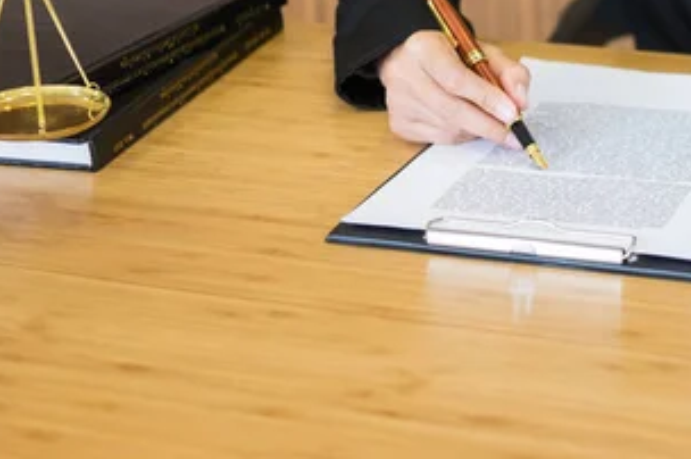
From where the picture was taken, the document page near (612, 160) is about 1.7 metres away.
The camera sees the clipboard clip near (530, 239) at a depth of 1.6 metres.
